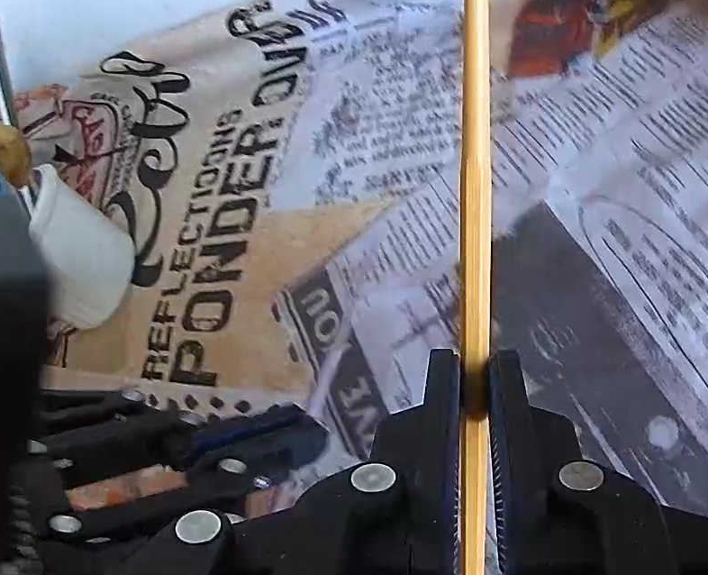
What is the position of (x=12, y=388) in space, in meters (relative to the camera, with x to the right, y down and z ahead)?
(-0.065, 0.020, 0.090)

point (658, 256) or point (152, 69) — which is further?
point (152, 69)

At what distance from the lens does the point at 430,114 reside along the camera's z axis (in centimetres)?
31.3

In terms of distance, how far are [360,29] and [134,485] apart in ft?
1.133

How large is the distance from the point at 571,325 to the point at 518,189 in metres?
0.078

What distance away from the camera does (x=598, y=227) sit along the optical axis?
0.234 metres

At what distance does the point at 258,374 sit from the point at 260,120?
0.629 feet

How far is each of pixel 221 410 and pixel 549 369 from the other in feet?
0.576

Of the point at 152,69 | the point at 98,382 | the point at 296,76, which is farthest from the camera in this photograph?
the point at 152,69

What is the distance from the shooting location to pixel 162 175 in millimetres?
423

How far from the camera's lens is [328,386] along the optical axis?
270 mm

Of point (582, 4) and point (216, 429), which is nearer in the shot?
point (216, 429)

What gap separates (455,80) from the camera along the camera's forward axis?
0.316m

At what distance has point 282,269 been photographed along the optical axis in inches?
12.44

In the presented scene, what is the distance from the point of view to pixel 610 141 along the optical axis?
0.817ft

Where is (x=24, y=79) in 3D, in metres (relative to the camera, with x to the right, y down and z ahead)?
(-0.375, -0.209, 0.505)

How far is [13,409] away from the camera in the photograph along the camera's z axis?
0.092 m
